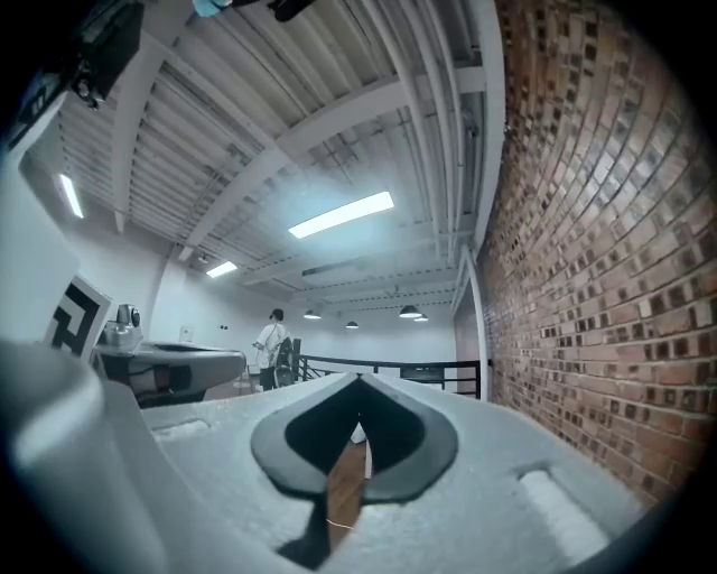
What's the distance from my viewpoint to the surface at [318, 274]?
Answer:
3606 mm from the camera.
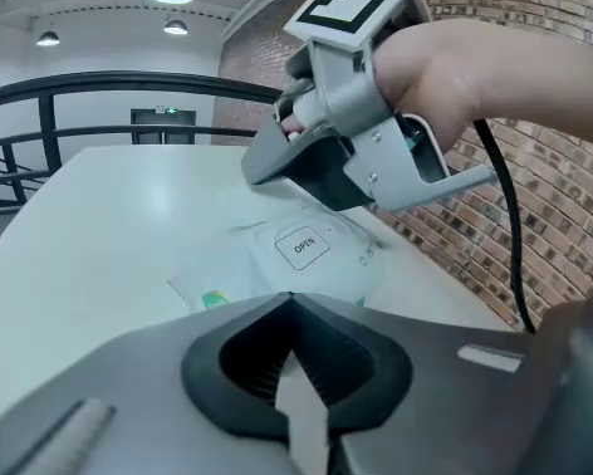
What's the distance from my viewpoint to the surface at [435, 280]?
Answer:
244 mm from the camera.
